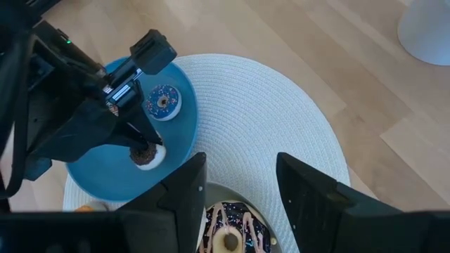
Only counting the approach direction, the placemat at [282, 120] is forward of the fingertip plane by 0.174 m.
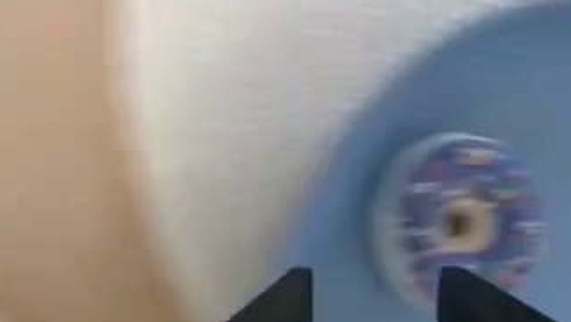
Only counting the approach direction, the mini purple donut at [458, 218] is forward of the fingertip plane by 0.054 m.
